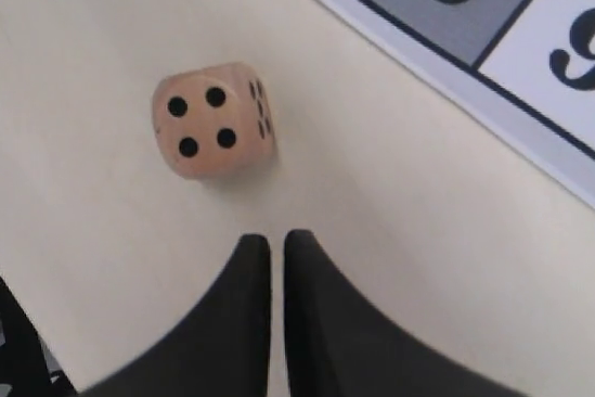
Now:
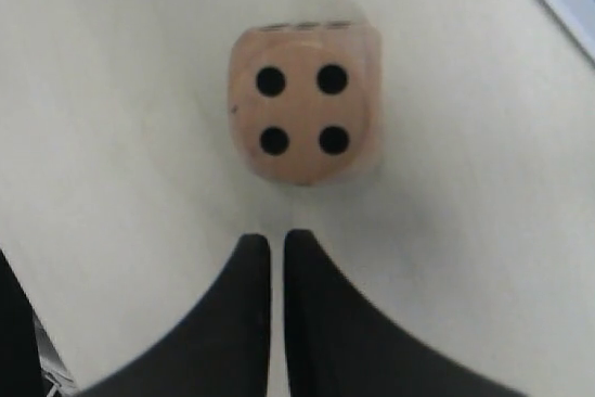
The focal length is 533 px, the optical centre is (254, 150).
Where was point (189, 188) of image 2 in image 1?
[144, 205]
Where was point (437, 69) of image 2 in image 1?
[297, 84]
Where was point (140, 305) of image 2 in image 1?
[121, 310]
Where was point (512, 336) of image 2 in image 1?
[401, 274]
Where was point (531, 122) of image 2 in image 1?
[368, 108]
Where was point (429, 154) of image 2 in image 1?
[307, 145]
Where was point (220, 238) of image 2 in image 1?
[173, 240]
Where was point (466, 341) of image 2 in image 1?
[369, 285]
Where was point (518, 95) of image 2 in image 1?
[354, 92]
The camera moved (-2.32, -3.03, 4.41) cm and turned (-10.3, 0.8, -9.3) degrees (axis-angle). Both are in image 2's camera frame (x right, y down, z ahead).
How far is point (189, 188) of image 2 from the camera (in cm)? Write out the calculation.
In image 1: (144, 205)
Lens distortion: small
Corrected for the turn = (144, 205) rotated by (10.3, -0.8, 9.3) degrees = (136, 90)
Shift in y = 90 - 188 = -98 px
Pixels from centre = 90 - 150 = -60 px
Depth = (focal length * move down - pixels from centre * move ahead) / shift = (533 * (-3.03) - (-60) * 4.41) / (-98) = (-1614.99 - (-264.6)) / (-98) = -1350.39 / (-98) = 13.8 cm
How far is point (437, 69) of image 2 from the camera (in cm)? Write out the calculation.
In image 1: (297, 84)
Lens distortion: small
Corrected for the turn = (297, 84) rotated by (10.3, -0.8, 9.3) degrees = (309, -8)
Shift in x = 309 - 437 = -128 px
Pixels from centre = 309 - 254 = 55 px
Depth = (focal length * move right - pixels from centre * move ahead) / shift = (533 * (-2.32) - 55 * 4.41) / (-128) = (-1236.56 - 242.55) / (-128) = -1479.11 / (-128) = 11.6 cm
